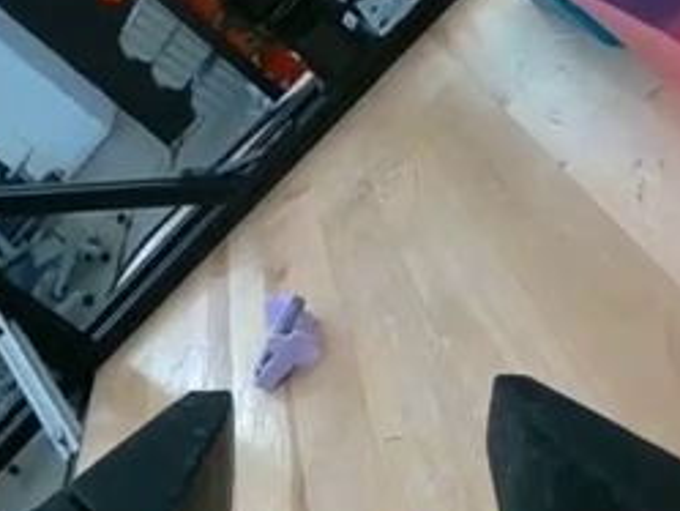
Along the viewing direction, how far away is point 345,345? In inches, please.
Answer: Looks like 18.8 in.
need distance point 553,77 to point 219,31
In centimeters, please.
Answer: About 244.5 cm.
